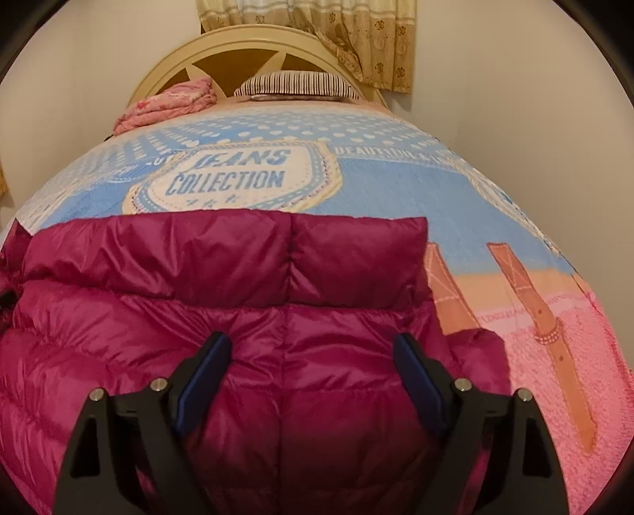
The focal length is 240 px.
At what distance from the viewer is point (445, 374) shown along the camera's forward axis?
75 millimetres

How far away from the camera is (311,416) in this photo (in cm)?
9.3

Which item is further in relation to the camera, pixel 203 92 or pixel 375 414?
pixel 203 92

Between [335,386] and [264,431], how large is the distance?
3.9cm

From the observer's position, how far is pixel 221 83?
1137 mm

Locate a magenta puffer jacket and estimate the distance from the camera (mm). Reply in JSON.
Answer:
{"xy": [222, 317], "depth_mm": 129}

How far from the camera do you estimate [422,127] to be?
1397mm

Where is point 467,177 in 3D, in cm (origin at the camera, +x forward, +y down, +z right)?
(38.4, -18.3, 31.4)

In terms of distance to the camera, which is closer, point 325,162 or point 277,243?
point 277,243

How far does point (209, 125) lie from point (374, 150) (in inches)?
19.99

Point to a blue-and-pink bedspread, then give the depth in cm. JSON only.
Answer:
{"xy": [396, 182], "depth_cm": 32.1}

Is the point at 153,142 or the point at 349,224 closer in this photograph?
the point at 349,224

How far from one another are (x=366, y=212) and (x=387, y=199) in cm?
4.8

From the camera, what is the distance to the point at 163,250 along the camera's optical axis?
12.6 centimetres

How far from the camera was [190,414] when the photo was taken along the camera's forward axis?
6.5 cm

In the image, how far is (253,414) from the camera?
0.297ft

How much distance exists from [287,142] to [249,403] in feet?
1.521

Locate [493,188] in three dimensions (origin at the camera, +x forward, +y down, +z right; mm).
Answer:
(400, -178, 405)

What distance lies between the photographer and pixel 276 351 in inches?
4.59
